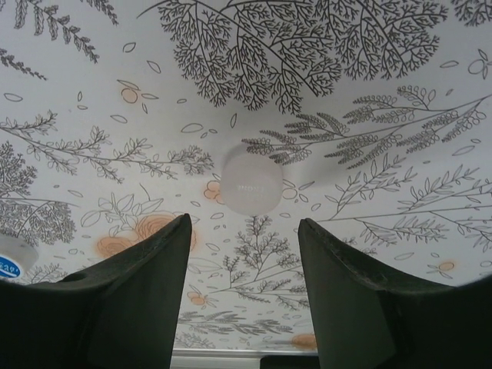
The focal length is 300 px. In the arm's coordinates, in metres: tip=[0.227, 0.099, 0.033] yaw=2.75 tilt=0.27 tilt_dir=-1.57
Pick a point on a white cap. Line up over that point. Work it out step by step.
White cap: at (253, 182)
Spot straight below the gripper: (248, 194)
Error right in the picture ≈ 0.002 m
Error up in the picture ≈ 0.008 m
Picture right, in the arm's axes = (cos(yaw), sin(yaw)) = (cos(2.75), sin(2.75)) = (-0.924, 0.382)
Picture up, in the arm's axes = (-sin(yaw), cos(yaw)) = (-0.382, -0.924)
Move = error right * picture right + error up * picture up = 0.002 * (-0.924, 0.382) + 0.008 * (-0.382, -0.924) = (-0.005, -0.007) m
New position = tip + move = (0.227, 0.099) + (-0.005, -0.007) = (0.222, 0.092) m
Length of the move = sqrt((-0.005)^2 + (-0.007)^2) = 0.009 m
Already lined up (within 0.02 m)? 0.009 < 0.02, so yes
